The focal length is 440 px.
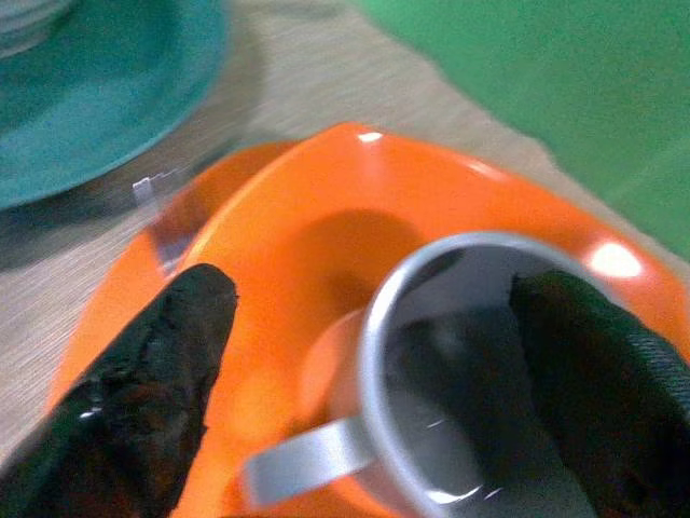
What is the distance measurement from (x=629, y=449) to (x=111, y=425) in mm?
75

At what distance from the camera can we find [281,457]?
4.01 inches

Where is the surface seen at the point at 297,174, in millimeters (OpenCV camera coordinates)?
(-16, -28, 147)

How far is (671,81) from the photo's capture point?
0.18m

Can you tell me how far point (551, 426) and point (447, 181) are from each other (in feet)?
0.34

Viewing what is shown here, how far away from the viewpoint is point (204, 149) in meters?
0.21

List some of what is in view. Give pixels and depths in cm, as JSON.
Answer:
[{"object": "pale mug", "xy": [453, 357], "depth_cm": 17.1}]

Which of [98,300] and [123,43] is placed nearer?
[98,300]

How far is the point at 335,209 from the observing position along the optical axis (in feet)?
0.51

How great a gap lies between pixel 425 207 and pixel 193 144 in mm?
117

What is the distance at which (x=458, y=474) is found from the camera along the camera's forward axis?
0.514ft

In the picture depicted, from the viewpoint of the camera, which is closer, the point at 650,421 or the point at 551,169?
the point at 650,421

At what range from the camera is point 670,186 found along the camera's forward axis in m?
0.21

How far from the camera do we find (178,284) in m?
0.08

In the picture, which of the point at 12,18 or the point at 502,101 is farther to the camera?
the point at 502,101

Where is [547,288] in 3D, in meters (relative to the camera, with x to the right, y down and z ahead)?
(0.041, 0.006, 0.088)

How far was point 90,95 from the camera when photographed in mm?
203

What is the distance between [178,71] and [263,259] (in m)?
0.11
